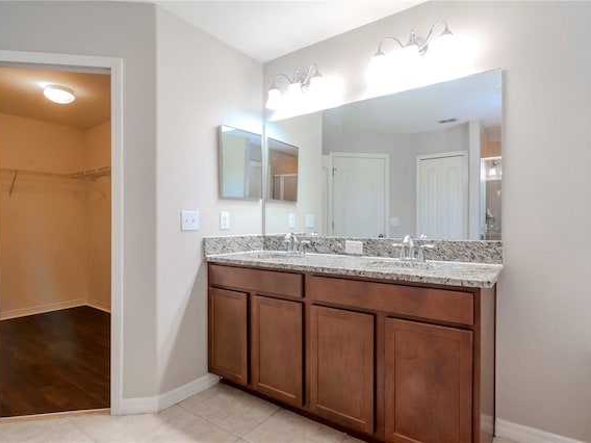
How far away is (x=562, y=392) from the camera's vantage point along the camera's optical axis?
1530 mm

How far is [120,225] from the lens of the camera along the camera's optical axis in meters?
1.99

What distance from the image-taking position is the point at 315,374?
1778mm

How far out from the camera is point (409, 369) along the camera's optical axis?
1465 millimetres

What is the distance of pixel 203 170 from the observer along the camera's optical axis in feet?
7.57

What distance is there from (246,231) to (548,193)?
192 cm

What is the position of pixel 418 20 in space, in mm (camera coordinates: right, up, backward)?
(733, 1194, -1946)

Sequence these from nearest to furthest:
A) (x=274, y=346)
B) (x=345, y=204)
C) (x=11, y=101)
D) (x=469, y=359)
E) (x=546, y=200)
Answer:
(x=469, y=359), (x=546, y=200), (x=274, y=346), (x=345, y=204), (x=11, y=101)

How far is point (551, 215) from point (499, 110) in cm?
60

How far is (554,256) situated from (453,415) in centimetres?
90

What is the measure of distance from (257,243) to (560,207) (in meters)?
1.94

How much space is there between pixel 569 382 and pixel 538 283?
18.4 inches

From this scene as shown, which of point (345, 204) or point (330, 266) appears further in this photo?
point (345, 204)

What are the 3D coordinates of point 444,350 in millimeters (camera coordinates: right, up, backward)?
(629, -545, -1373)

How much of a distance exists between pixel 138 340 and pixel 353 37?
2.35 meters

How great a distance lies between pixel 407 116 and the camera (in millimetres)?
2041

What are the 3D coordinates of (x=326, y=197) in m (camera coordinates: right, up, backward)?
(0.23, 0.18, -2.41)

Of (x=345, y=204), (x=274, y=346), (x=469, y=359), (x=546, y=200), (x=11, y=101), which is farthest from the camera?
(x=11, y=101)

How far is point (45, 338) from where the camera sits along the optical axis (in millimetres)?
3240

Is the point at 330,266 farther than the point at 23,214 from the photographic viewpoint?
No

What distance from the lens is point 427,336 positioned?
142cm

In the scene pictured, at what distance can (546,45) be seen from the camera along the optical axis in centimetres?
157

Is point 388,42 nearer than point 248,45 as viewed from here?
Yes
